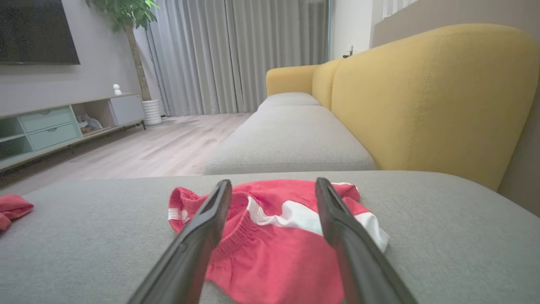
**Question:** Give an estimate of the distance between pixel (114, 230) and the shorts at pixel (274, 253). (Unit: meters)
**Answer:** about 0.26 m

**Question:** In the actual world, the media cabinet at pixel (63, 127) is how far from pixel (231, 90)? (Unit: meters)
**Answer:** about 2.37 m

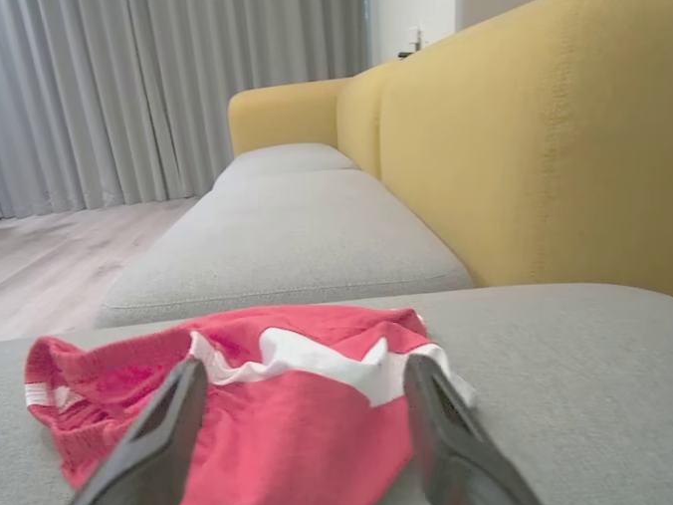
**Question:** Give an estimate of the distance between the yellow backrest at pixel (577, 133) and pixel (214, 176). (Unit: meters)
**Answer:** about 3.36 m

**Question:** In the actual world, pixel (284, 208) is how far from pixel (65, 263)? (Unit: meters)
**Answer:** about 1.65 m

